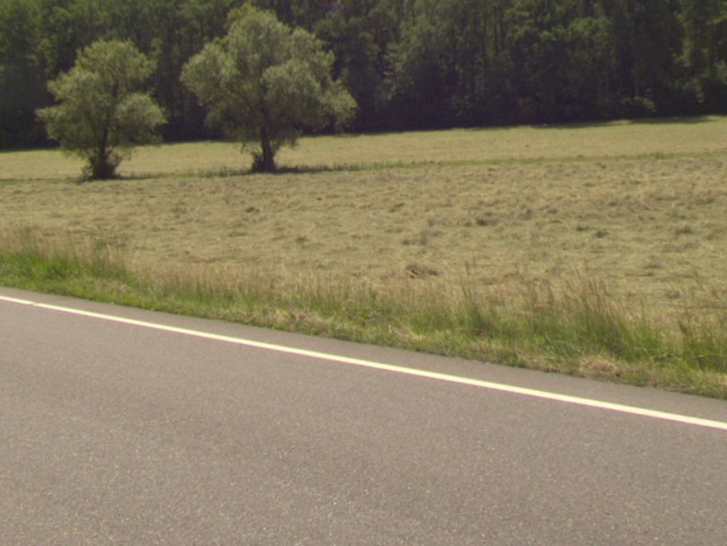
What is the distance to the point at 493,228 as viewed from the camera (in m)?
31.8

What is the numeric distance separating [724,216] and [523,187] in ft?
65.6

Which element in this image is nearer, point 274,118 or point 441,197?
point 441,197

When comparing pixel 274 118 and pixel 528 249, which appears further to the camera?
pixel 274 118

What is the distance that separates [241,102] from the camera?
7769 cm

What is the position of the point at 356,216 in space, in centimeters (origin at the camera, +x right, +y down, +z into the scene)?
(-31, -243, 3980)

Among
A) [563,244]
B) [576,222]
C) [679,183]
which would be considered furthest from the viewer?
[679,183]

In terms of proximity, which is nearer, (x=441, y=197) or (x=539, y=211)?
(x=539, y=211)

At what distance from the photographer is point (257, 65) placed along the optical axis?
250 ft

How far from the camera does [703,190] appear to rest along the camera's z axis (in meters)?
41.1

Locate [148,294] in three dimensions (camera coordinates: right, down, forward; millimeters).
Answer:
(-2642, 236, 11295)

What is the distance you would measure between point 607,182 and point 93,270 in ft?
140

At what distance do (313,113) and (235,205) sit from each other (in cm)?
2914

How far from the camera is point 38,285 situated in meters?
12.3

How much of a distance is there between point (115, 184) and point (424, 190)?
30.9m

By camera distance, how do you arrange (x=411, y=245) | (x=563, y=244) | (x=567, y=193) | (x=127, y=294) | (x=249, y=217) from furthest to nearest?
(x=567, y=193)
(x=249, y=217)
(x=411, y=245)
(x=563, y=244)
(x=127, y=294)

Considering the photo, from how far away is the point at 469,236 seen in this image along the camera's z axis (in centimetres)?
2882

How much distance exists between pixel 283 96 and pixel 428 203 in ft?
107

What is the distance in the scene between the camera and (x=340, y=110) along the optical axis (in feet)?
253

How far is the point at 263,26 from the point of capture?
76748mm

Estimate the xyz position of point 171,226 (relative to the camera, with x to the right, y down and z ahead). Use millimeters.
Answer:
(-8404, -2031, 40018)

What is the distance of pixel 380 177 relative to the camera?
66016 millimetres

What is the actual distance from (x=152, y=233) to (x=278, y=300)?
26662 millimetres
